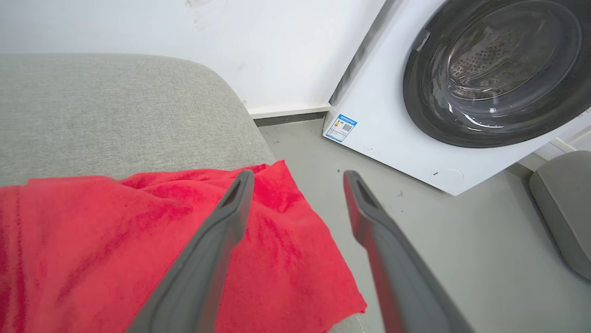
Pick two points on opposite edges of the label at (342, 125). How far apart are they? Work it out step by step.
Actual size ~ 8.5 cm
Endpoints: (334, 139), (348, 118)
Apparent size = sqrt((348 - 334)**2 + (139 - 118)**2) = 25 px
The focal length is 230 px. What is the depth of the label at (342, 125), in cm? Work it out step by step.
Distance from the camera = focal length * actual size / apparent size = 230 * 8.5 / 25 = 78.2 cm
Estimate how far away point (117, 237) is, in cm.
12.6
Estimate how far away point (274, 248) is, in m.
0.159
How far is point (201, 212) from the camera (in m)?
0.155
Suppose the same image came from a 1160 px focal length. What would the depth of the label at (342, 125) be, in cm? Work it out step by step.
Distance from the camera = focal length * actual size / apparent size = 1160 * 8.5 / 25 = 394.4 cm
